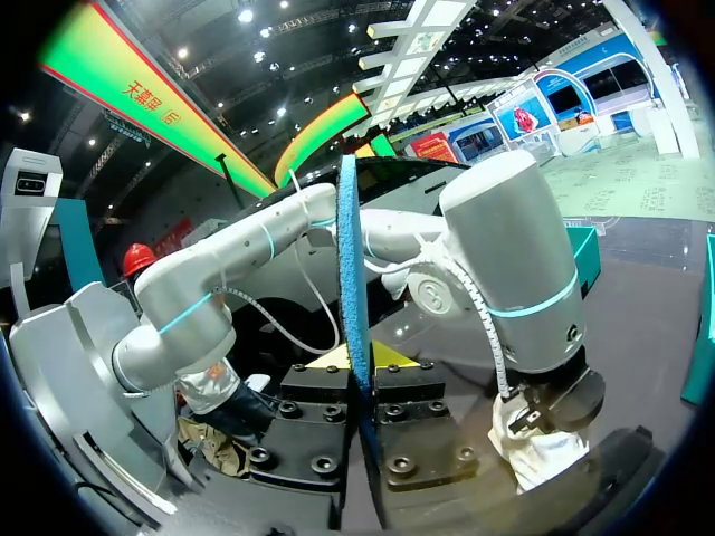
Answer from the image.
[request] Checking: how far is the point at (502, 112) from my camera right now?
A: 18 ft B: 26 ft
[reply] A
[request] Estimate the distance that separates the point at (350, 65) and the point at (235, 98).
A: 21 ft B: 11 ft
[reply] B
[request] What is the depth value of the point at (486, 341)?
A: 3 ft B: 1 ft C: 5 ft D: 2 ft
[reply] D
